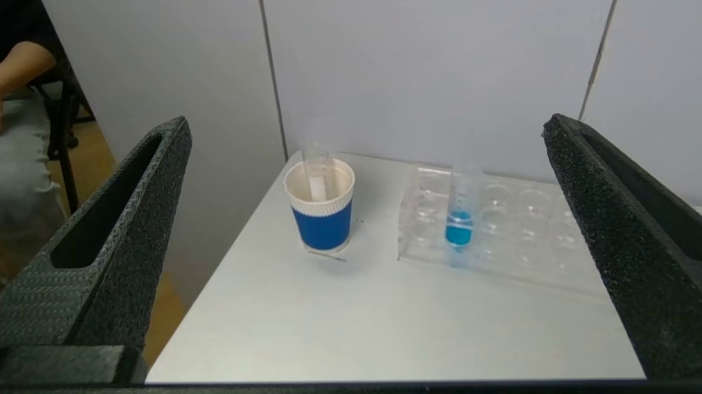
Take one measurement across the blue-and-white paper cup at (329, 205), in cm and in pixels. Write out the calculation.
Real span ≈ 6.8 cm
Edge pixels: (291, 205), (351, 205)
Span in pixels = 351 - 291 = 60 px
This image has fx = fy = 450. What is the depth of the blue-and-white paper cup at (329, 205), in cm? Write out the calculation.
Distance from the camera = focal length × real span / span in pixels = 450 × 6.8 / 60 = 51.0 cm
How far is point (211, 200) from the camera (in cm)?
92.3
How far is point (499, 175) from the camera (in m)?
0.62
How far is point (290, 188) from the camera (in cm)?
51.8
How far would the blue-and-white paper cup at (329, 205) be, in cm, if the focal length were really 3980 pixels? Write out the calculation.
Distance from the camera = focal length × real span / span in pixels = 3980 × 6.8 / 60 = 451.1 cm
